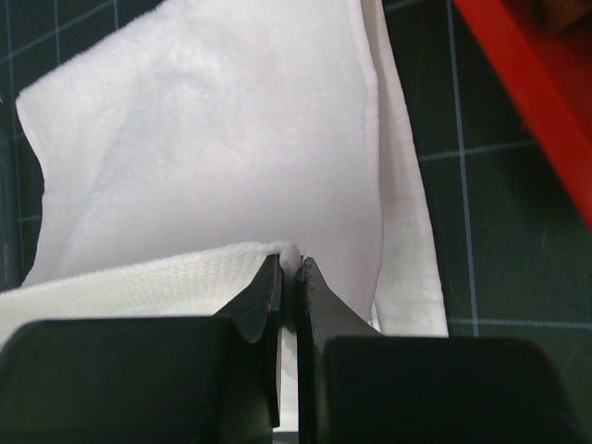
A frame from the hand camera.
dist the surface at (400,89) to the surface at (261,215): 12.5 cm
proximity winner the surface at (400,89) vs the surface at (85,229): the surface at (400,89)
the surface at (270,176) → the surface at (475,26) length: 14.2 cm
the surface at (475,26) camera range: 15.6 cm
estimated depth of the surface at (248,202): 24.8 cm
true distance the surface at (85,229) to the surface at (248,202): 14.6 cm
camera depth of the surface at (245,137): 25.4 cm
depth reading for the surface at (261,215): 24.5 cm
